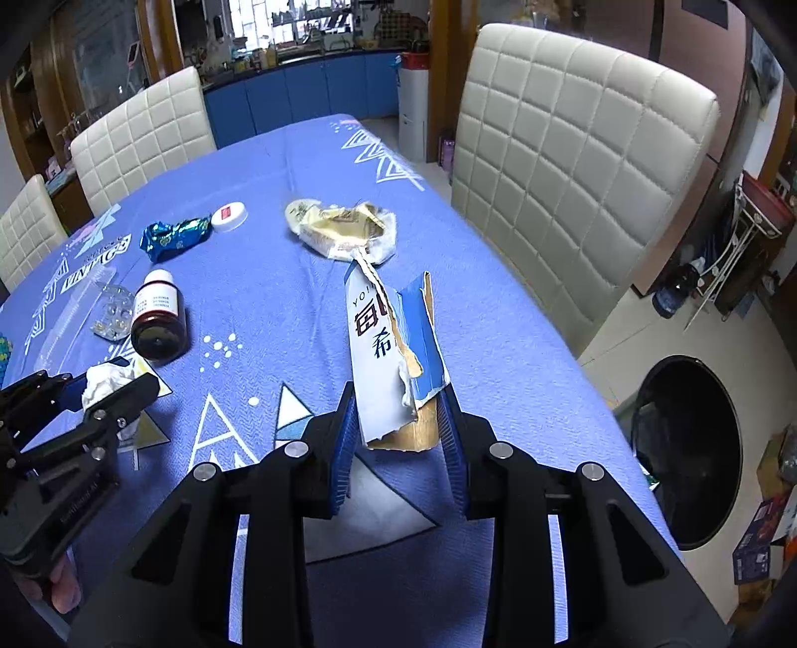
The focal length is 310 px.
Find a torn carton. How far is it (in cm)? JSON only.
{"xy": [397, 358], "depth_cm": 9.8}
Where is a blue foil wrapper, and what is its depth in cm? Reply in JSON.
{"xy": [162, 237], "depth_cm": 22.7}
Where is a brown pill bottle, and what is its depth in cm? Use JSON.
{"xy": [159, 336], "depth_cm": 15.7}
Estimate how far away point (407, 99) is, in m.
1.627
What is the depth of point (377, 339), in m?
0.108
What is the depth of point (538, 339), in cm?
18.5
